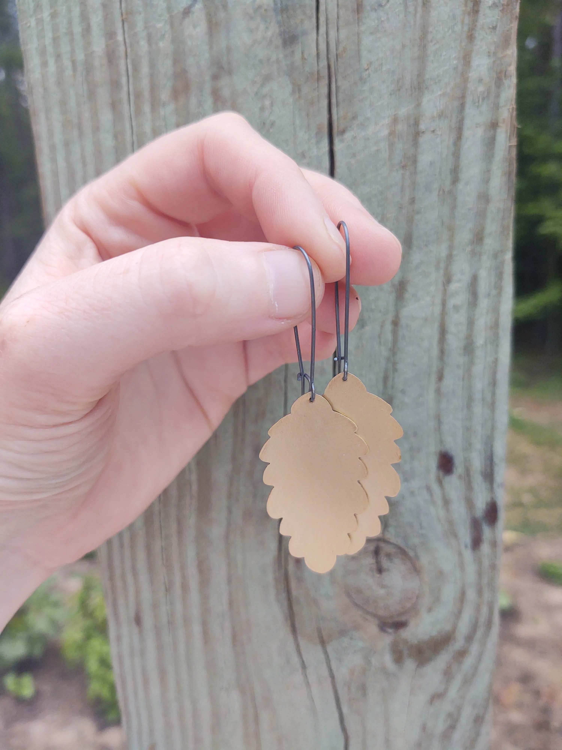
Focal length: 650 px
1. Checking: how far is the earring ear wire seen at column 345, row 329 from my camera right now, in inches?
Roughly 5.6 in.
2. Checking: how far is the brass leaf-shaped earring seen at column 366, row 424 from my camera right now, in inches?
Roughly 5.9 in.
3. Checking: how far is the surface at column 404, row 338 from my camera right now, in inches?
Roughly 6.6 in.
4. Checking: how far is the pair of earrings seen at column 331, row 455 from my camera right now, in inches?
Roughly 5.8 in.
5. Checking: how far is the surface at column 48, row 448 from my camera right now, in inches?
Roughly 6.0 in.
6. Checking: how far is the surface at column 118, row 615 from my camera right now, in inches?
Roughly 7.6 in.
